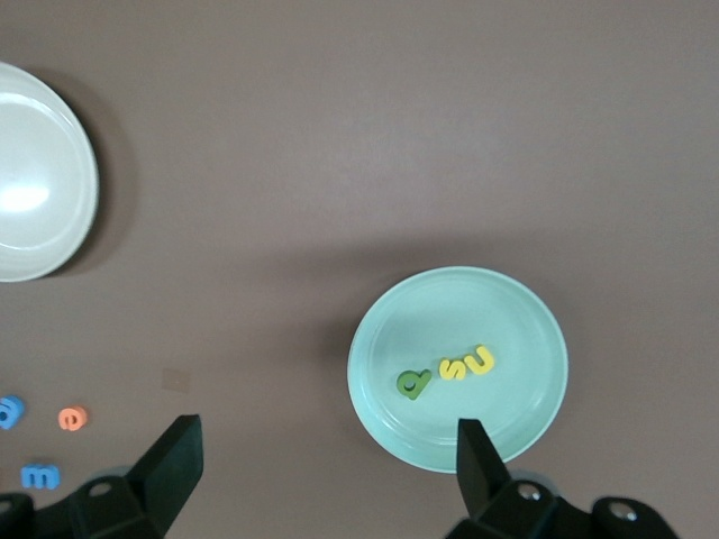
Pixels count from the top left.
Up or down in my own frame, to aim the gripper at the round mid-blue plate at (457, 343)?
Down
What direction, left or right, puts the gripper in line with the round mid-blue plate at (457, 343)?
Right
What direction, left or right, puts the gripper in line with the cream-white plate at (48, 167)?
Left
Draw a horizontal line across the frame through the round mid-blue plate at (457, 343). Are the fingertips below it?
Yes
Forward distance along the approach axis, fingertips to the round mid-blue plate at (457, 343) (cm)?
Around 24.6 cm
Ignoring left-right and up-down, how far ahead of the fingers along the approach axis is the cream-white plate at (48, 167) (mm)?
Around 273 mm
